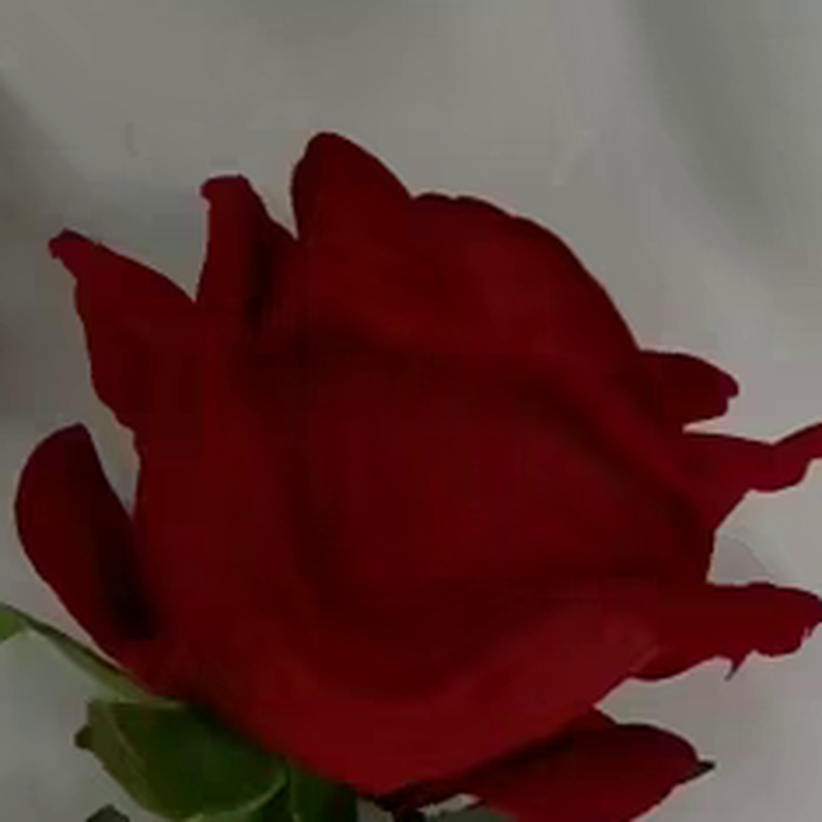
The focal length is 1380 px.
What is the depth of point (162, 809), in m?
0.137
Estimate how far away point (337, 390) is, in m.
0.124
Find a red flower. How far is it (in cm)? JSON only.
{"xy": [390, 494], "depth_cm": 12.4}
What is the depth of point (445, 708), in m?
0.126
